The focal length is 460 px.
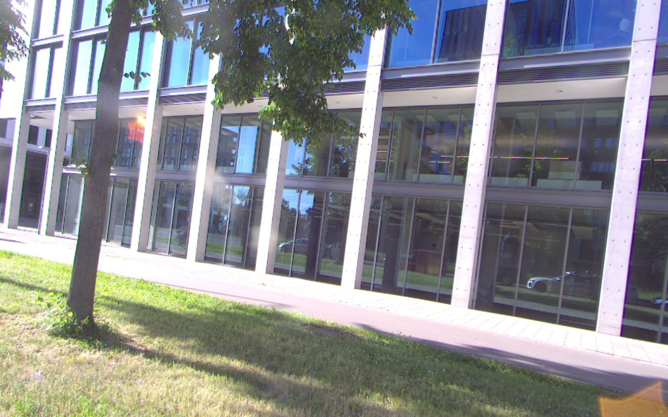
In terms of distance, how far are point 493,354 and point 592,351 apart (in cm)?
289

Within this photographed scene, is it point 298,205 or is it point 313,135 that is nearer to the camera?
point 313,135

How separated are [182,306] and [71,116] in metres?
23.0

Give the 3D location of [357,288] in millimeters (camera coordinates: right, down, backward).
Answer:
(783, 2603, -15445)

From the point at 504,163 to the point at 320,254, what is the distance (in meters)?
7.59

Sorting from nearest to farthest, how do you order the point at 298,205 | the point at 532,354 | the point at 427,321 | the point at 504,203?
the point at 532,354
the point at 427,321
the point at 504,203
the point at 298,205

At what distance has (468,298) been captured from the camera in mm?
13471

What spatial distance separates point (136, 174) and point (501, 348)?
2115cm

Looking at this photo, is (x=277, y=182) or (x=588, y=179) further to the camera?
(x=277, y=182)

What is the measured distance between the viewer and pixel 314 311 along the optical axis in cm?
1014

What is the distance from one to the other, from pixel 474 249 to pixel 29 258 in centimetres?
1335

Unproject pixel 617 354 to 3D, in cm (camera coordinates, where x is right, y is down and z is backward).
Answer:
(577, 286, -936)

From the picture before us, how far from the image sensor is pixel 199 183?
1930cm

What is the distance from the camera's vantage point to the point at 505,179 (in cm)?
1678

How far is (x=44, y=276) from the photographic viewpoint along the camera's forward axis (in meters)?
9.05

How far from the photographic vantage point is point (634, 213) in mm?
11792

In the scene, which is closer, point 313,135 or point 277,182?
point 313,135

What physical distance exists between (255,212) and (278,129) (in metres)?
15.4

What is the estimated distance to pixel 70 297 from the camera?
746cm

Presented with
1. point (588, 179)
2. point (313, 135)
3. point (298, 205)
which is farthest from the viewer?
point (298, 205)

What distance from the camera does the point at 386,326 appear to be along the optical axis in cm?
935

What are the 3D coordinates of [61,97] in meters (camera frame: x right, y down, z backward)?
(-14.98, -5.86, -25.18)

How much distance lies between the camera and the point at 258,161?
2050cm
